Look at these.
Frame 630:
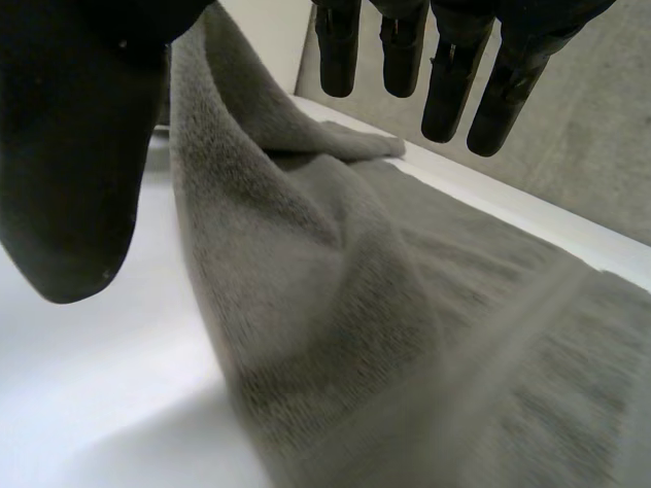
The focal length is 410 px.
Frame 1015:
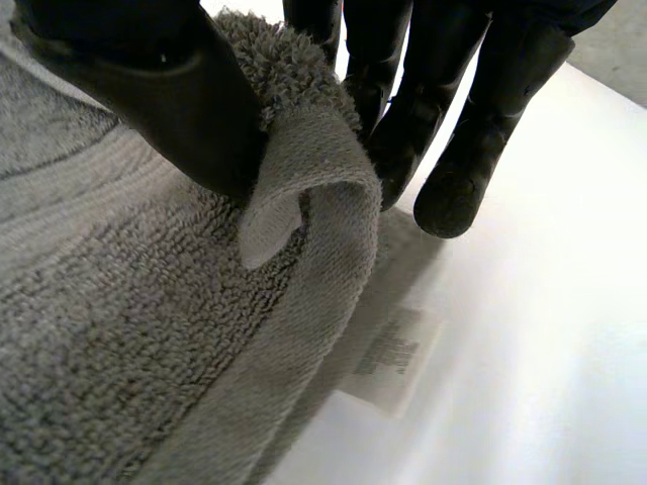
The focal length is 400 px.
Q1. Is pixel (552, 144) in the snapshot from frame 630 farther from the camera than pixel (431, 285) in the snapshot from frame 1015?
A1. yes

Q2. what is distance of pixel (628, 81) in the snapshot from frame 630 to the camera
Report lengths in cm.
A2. 55.4

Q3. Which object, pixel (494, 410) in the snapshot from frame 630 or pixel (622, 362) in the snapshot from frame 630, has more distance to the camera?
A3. pixel (622, 362) in the snapshot from frame 630

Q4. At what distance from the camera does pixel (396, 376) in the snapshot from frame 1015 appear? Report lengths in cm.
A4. 15.1

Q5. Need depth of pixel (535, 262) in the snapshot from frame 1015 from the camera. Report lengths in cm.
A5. 21.6

